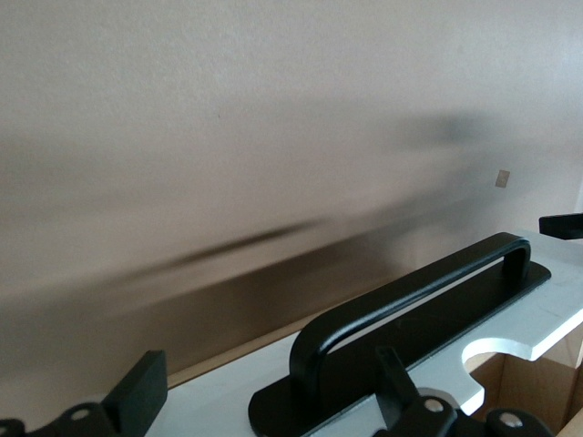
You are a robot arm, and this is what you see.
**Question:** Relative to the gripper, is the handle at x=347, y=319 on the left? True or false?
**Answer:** False

